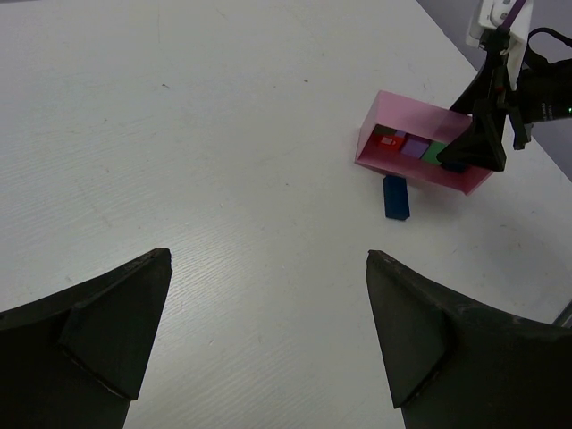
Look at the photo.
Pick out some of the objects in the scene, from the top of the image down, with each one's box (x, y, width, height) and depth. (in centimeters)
- red block: [372, 135, 33, 16]; 49.3 cm
- purple block: [400, 136, 31, 22]; 46.9 cm
- dark blue block: [383, 175, 27, 46]; 47.0 cm

